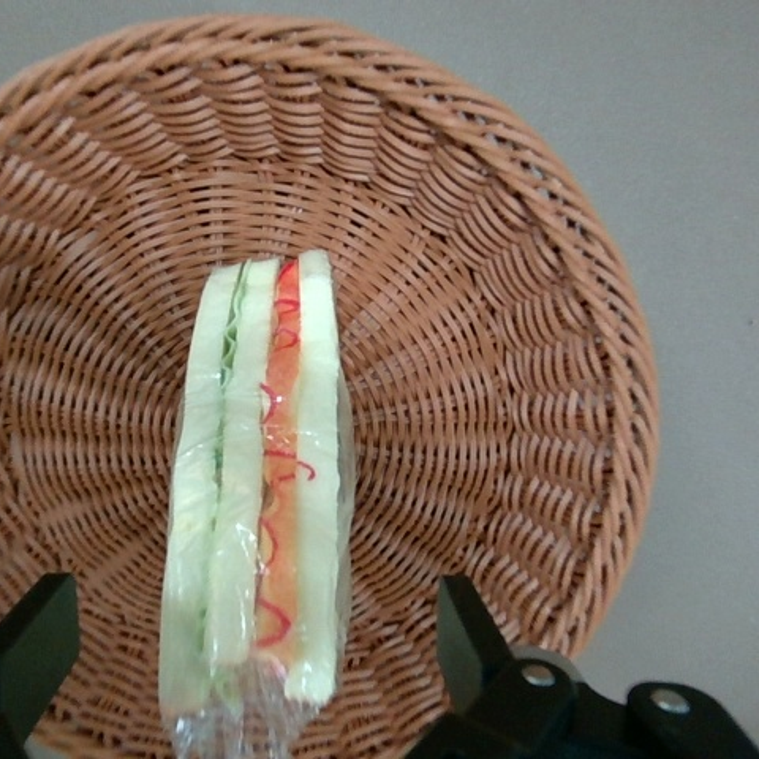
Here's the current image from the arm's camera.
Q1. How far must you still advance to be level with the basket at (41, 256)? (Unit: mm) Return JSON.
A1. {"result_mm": 101}

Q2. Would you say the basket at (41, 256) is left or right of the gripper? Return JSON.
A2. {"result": "left"}

